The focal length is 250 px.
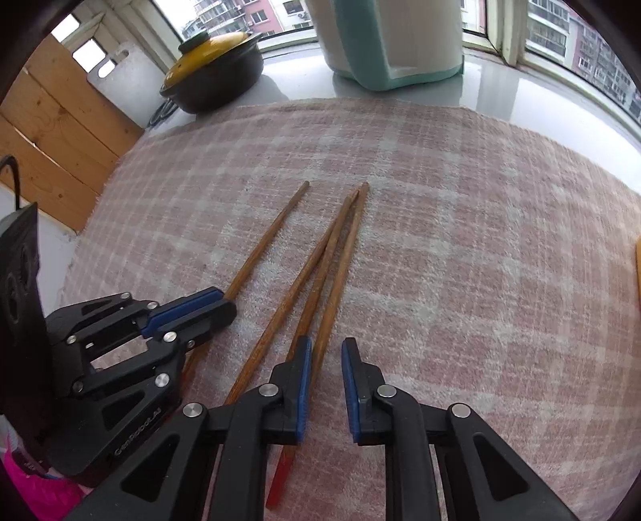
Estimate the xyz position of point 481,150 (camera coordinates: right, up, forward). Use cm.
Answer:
(12.1, 9.8, 14.0)

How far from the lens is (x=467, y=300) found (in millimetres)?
117

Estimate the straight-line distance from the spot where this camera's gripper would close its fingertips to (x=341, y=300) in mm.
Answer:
27

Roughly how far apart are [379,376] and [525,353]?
3.55 inches

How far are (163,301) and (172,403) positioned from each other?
0.115m

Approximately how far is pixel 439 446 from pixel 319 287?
0.103 metres

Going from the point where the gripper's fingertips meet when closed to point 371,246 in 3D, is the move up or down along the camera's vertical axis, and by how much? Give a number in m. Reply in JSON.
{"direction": "up", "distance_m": 0.055}

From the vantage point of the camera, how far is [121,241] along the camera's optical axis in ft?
0.760

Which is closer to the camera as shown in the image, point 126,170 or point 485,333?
point 485,333

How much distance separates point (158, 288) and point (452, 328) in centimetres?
22.3

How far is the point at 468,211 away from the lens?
0.131 metres

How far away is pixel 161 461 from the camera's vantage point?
4.3 cm

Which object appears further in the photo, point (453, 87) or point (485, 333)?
point (453, 87)

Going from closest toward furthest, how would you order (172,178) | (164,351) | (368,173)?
(164,351), (368,173), (172,178)

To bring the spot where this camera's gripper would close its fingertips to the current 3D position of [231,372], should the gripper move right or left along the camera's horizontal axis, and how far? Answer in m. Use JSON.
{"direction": "left", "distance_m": 0.058}

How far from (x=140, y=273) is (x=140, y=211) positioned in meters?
0.095

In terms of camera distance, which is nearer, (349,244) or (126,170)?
(349,244)

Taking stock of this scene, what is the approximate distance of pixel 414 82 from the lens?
6.95 inches

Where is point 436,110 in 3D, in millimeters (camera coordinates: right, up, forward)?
(100, 149, 163)

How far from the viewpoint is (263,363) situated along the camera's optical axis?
137mm

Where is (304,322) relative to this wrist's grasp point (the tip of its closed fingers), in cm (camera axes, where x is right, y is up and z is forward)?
(-1.1, 1.2, 0.7)

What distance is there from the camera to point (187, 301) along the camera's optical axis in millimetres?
133

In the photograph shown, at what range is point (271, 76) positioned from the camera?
0.266 metres

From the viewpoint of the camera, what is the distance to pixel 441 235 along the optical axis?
0.131 meters

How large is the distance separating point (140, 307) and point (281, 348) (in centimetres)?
9.3

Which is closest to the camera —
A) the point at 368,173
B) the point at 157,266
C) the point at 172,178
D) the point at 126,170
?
the point at 368,173

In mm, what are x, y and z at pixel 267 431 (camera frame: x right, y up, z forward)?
(-16, -45, 62)
